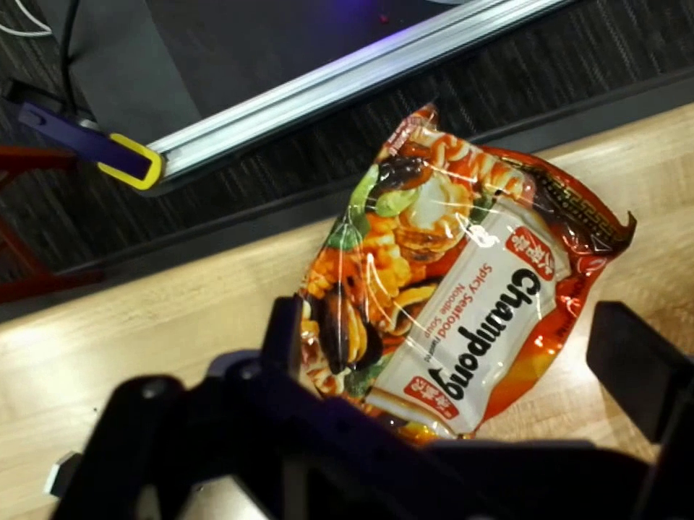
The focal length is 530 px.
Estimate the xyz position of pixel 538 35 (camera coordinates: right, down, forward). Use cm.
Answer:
(43.6, -51.0, 120.4)

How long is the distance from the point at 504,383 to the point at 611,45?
1.223 meters

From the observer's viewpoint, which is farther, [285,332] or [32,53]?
[32,53]

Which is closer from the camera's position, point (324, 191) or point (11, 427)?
point (11, 427)

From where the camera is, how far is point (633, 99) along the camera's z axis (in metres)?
1.232

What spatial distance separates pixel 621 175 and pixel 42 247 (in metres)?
1.265

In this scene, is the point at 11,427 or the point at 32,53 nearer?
the point at 11,427

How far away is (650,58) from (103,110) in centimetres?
125.8

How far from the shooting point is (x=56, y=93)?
1.187 metres

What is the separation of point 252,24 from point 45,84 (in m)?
1.035

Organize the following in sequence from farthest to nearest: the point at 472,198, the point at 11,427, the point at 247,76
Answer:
the point at 247,76
the point at 11,427
the point at 472,198

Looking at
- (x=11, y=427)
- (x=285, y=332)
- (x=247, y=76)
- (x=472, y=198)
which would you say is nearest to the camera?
(x=285, y=332)

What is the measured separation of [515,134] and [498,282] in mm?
1073

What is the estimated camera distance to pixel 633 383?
135 millimetres

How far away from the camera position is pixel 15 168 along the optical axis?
3.383 feet

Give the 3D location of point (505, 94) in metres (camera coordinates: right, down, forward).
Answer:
(0.365, -0.380, 1.218)

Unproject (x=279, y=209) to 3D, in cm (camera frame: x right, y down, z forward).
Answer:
(-15.7, -11.7, 123.3)

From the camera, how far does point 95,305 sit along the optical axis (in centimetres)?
29.1

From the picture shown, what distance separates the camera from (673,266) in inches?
11.61

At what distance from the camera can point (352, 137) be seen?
121.4cm

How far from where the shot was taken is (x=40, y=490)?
300mm

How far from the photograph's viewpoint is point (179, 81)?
1.261ft

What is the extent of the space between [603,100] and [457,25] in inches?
40.79
